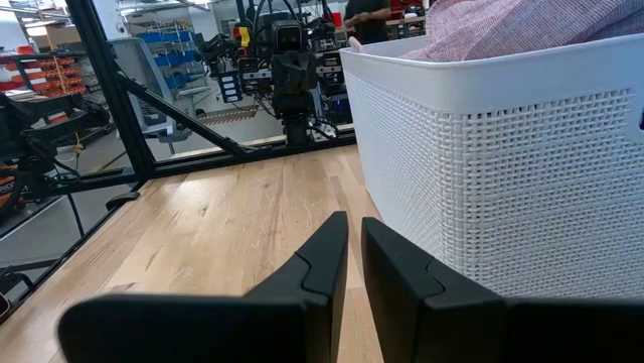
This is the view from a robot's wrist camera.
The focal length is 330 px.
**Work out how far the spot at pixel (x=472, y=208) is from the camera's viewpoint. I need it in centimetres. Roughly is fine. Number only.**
20

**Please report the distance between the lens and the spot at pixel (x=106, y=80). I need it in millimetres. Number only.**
641

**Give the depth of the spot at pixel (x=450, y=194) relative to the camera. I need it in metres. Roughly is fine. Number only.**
0.20

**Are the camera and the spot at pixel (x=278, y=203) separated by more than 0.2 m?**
yes

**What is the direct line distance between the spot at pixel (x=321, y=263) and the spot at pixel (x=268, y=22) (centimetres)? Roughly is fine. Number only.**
64

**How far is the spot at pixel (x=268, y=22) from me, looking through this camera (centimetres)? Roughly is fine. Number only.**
61

